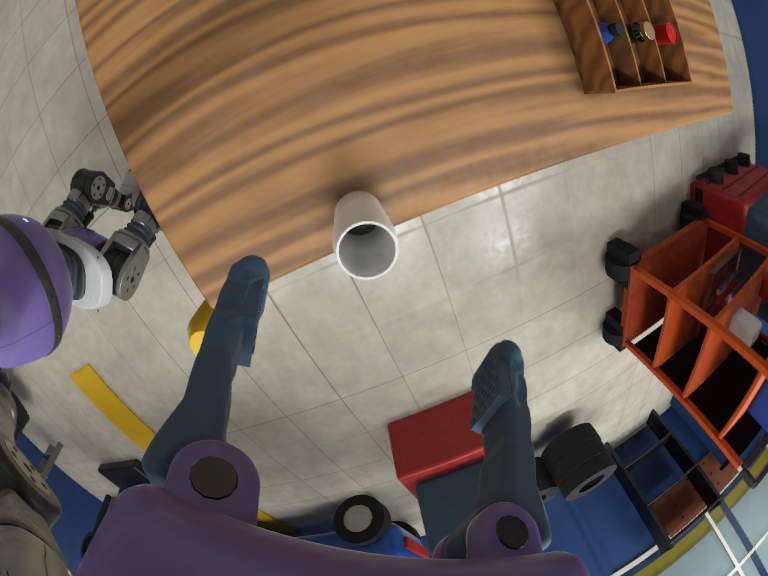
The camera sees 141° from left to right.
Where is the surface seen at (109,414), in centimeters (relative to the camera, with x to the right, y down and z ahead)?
(-220.8, 101.8, 166.5)

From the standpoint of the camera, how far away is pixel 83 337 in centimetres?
136.1

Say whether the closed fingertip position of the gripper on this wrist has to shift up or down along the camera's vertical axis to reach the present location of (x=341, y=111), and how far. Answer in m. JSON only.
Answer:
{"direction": "up", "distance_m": 0.266}

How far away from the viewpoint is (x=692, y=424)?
95.82 inches

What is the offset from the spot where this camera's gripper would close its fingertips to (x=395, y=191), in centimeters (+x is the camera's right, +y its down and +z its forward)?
(1.9, -16.2, 31.9)

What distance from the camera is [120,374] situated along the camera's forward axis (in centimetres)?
152.4

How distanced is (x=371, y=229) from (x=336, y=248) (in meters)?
0.172

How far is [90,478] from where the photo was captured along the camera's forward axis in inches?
86.36

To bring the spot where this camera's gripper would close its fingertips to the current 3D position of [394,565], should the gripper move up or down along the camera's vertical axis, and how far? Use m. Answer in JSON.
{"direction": "down", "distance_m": 0.024}

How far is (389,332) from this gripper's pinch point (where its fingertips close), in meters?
1.493

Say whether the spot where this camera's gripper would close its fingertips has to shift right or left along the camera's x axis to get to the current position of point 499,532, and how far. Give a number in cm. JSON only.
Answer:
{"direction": "right", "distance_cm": 2.7}

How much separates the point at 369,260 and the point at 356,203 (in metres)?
0.072

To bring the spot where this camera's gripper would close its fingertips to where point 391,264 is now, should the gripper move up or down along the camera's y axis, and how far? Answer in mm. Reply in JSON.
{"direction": "up", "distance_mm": 42}

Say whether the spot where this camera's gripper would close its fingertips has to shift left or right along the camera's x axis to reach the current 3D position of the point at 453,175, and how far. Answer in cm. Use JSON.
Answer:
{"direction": "right", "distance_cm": 11.0}

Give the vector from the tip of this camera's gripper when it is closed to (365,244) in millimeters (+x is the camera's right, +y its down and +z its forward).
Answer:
(-24, -78, 301)

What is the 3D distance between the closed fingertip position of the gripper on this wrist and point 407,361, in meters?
1.641

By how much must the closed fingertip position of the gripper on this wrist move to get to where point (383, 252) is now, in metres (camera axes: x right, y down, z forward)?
(0.001, -0.060, 0.245)

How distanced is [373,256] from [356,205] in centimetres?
6.9

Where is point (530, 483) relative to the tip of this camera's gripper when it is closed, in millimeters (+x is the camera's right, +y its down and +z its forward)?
(43, 37, -67)

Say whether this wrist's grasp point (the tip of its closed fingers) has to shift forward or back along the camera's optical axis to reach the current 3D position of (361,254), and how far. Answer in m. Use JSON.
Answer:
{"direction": "forward", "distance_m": 0.267}
